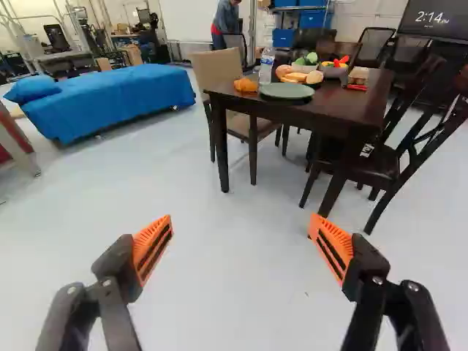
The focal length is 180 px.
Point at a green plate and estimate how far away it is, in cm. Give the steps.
Location: (280, 91)
Opposite edges: (259, 91), (314, 91)
Apparent size = 314 − 259 = 55 px
True size ≈ 25.5 cm
Depth = focal length × true size / apparent size = 180 × 25.5 / 55 = 83.5 cm
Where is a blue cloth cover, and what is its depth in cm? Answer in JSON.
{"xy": [95, 102], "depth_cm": 178.1}
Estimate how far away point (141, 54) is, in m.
5.534
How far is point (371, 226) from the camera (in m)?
1.058
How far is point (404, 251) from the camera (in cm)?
102.2
